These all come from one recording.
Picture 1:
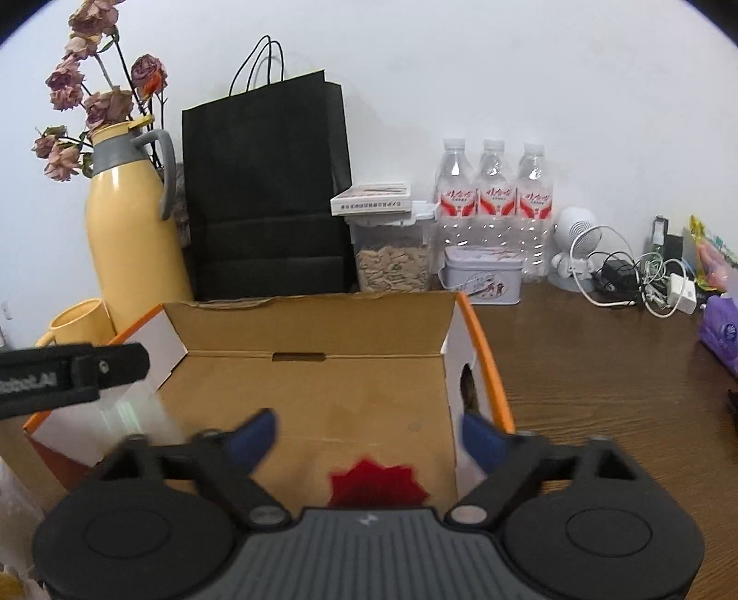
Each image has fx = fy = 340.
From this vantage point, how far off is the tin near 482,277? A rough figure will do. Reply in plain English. In this image, the depth of the tin near 482,277 is roughly 431 mm.
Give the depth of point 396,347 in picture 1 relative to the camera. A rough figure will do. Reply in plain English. In camera coordinates, point 396,347 in picture 1 has a depth of 340 mm.
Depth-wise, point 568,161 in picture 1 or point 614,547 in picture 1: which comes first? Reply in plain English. Comparing how far point 568,161 in picture 1 and point 614,547 in picture 1 are from the camera, the nearer is point 614,547 in picture 1.
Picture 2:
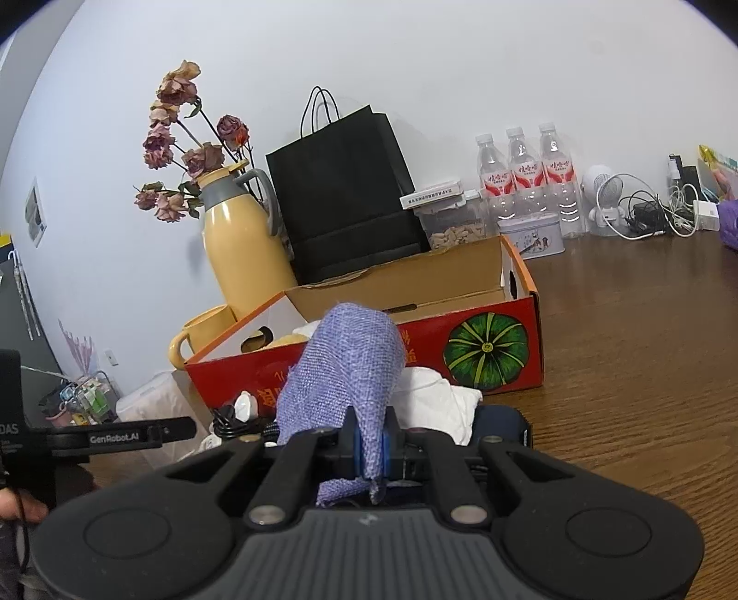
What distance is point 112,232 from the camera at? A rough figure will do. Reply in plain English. The z-distance from the camera to point 112,232 is 1006 mm.
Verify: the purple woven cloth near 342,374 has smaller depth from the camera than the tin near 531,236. yes
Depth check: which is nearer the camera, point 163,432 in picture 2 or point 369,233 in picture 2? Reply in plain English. Looking at point 163,432 in picture 2 and point 369,233 in picture 2, the camera sits closer to point 163,432 in picture 2.
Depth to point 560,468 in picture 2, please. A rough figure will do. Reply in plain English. Point 560,468 in picture 2 lies at roughly 69 mm from the camera.
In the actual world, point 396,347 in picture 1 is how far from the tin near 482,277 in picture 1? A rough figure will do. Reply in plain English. The distance of point 396,347 in picture 1 from the tin near 482,277 in picture 1 is about 175 mm.
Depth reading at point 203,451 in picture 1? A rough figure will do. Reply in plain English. Point 203,451 in picture 1 has a depth from the camera of 78 mm.
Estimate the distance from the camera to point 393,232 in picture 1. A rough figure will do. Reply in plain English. Seen from the camera, point 393,232 in picture 1 lies at a depth of 427 mm.
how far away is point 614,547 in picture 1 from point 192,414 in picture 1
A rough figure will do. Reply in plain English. The distance from point 192,414 in picture 1 to point 614,547 in picture 1 is 322 mm.
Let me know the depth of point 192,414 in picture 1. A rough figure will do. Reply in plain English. The camera sees point 192,414 in picture 1 at a depth of 282 mm.
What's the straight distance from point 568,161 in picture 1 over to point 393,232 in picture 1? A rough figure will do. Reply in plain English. Point 393,232 in picture 1 lies at a distance from point 568,161 in picture 1 of about 336 mm.
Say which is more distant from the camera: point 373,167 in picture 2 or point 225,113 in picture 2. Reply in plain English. Comparing how far point 373,167 in picture 2 and point 225,113 in picture 2 are from the camera, the farther is point 225,113 in picture 2.
